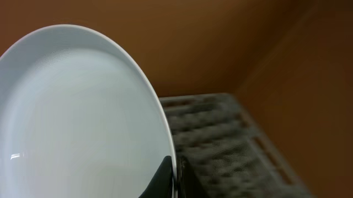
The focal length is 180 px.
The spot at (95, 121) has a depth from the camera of 5.8in.
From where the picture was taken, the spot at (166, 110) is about 20.1in away.
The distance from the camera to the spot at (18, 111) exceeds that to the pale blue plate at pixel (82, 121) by 1.0in.
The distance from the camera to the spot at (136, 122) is 5.1in.
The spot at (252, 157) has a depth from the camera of 21.0in.
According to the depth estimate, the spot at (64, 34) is 5.9in from the camera.
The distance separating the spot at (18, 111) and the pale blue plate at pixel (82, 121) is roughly 3.2in.
